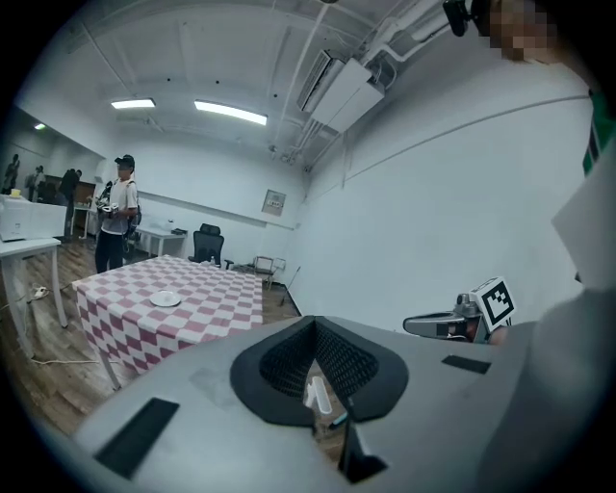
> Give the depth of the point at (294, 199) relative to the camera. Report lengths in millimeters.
3394 millimeters
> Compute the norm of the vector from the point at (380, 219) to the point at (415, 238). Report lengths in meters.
0.382 meters
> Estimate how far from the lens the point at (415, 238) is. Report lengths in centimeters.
82.3 centimeters
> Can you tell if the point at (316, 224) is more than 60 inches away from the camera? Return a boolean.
true
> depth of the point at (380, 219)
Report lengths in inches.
45.2 inches
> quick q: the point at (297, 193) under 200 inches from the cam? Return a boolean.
true
